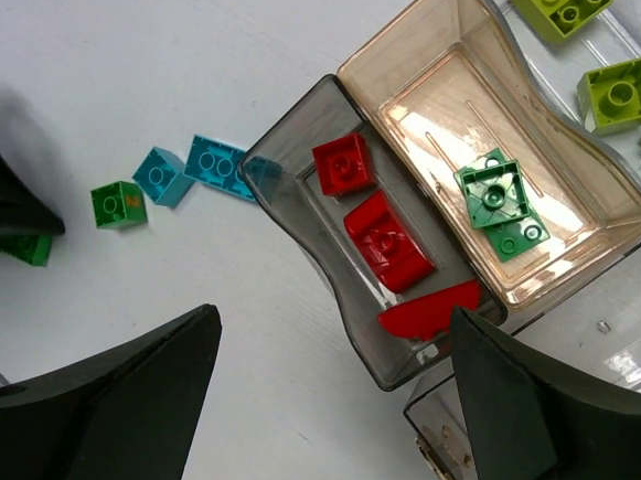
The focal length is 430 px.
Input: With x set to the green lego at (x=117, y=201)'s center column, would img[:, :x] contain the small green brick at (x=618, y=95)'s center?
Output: no
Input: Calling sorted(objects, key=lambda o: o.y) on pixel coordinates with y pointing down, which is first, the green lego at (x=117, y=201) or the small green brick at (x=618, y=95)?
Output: the small green brick
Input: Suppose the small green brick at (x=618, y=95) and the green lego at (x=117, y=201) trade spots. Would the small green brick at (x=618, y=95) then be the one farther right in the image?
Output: no
